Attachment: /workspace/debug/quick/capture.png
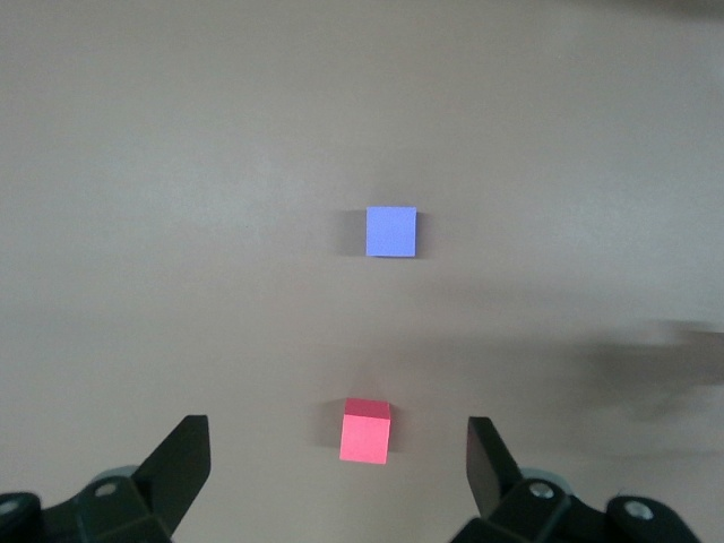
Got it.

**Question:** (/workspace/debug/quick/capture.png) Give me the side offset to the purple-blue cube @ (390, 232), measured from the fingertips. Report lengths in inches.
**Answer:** Right by 1.6 inches

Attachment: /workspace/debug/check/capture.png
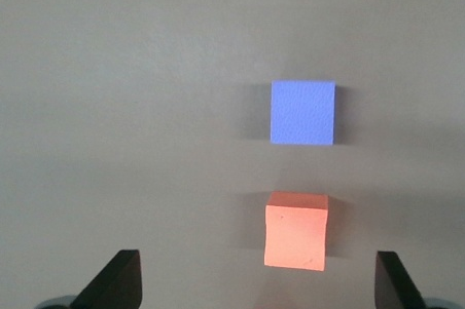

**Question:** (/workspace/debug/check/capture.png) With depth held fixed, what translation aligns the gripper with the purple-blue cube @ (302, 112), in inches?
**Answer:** Right by 1.1 inches; up by 2.1 inches

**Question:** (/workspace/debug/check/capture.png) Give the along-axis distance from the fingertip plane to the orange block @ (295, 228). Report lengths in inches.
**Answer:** Approximately 8.7 inches

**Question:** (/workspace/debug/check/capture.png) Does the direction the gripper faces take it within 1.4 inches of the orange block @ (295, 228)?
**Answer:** No

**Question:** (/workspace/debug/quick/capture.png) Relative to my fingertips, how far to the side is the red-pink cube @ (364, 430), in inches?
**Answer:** Right by 0.3 inches

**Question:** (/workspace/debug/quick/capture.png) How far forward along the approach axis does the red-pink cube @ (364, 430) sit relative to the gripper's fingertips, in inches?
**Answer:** Approximately 15.1 inches

